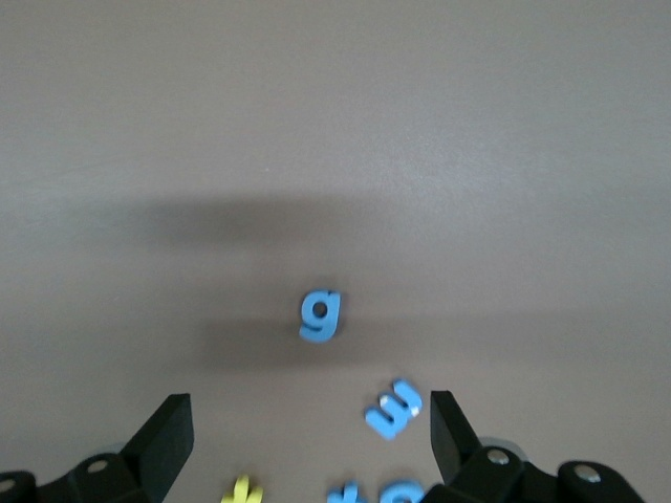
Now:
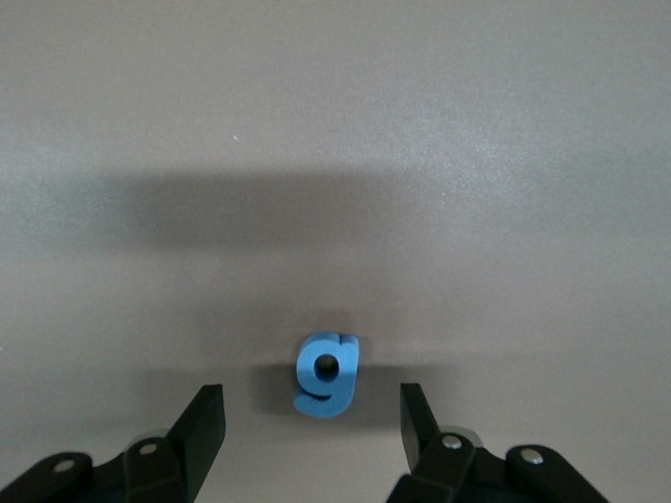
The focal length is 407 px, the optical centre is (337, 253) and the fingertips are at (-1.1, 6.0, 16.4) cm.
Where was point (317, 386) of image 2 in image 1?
[313, 321]
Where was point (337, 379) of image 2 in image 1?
[326, 317]
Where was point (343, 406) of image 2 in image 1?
[330, 334]
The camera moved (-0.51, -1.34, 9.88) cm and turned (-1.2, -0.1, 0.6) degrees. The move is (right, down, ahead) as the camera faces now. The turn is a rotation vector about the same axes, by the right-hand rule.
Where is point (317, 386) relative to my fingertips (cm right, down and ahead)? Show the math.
In image 1: (313, 321)
Lens distortion: small
With the camera's turn undone = (313, 321) rotated by (1.2, 0.1, -0.6) degrees = (314, 313)
Parallax in y = 313 - 386 = -73 px
Pixels from centre = 313 - 253 = 60 px
Depth = (focal length * move down - pixels from centre * move ahead) / parallax = (407 * (-1.34) - 60 * 9.88) / (-73) = (-545.38 - 592.8) / (-73) = -1138.18 / (-73) = 15.6 cm
Right of the camera = (x - centre x) * depth / focal length = (317 - 337) * 15.6 / 407 = -0.8 cm
Down from the camera = (y - centre y) * depth / focal length = (386 - 253) * 15.6 / 407 = 5.1 cm
Offset = (right, down, depth) - fingertips = (-0.8, 5.1, 15.6) - (-1.1, 6.0, 16.4) = (0.3, -0.9, -0.8) cm
Between the fingers? yes
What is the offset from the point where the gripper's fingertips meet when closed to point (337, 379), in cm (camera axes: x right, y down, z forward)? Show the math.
In image 1: (326, 317)
Lens distortion: small
With the camera's turn undone = (326, 317) rotated by (1.2, 0.1, -0.6) degrees = (327, 308)
Parallax in y = 308 - 379 = -71 px
Pixels from centre = 308 - 253 = 55 px
Depth = (focal length * move down - pixels from centre * move ahead) / parallax = (407 * (-1.34) - 55 * 9.88) / (-71) = (-545.38 - 543.4) / (-71) = -1088.78 / (-71) = 15.3 cm
Right of the camera = (x - centre x) * depth / focal length = (337 - 337) * 15.3 / 407 = 0.0 cm
Down from the camera = (y - centre y) * depth / focal length = (379 - 253) * 15.3 / 407 = 4.7 cm
Offset = (right, down, depth) - fingertips = (0.0, 4.7, 15.3) - (-1.1, 6.0, 16.4) = (1.1, -1.3, -1.1) cm
Between the fingers? maybe
